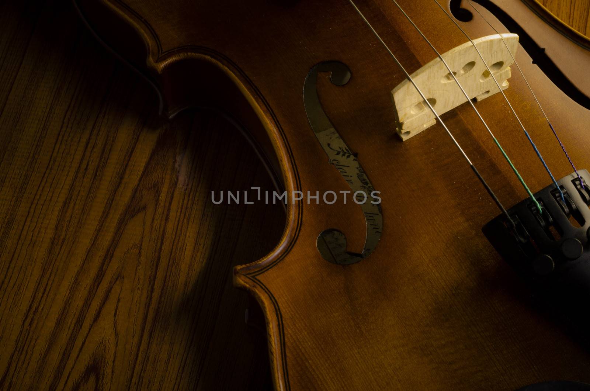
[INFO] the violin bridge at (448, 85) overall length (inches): 1.6
